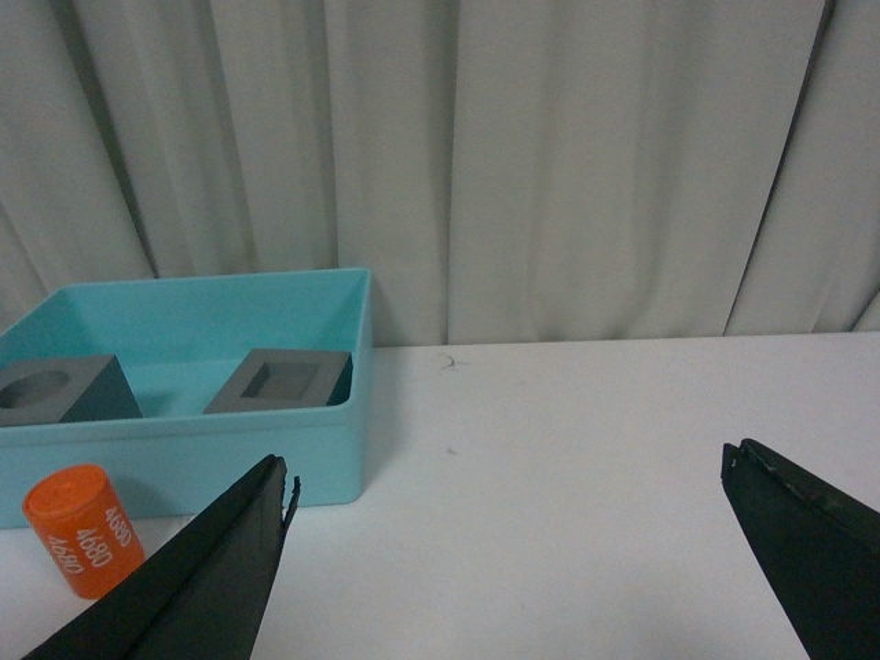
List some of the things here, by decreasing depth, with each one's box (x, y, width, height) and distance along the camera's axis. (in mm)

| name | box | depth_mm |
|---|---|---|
| gray curtain | [0, 0, 880, 345] | 511 |
| gray block | [205, 349, 147, 65] | 453 |
| gray block | [0, 355, 142, 73] | 431 |
| orange cylinder | [22, 463, 122, 137] | 330 |

